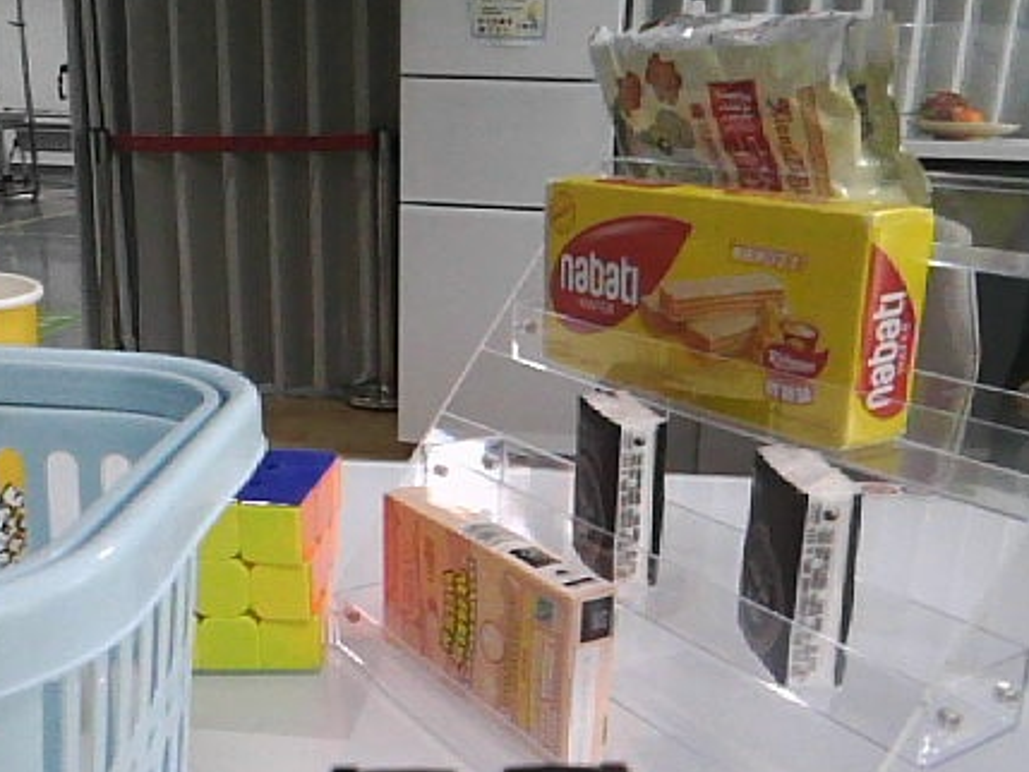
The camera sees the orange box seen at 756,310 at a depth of 483mm.
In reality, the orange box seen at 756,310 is 89mm wide.
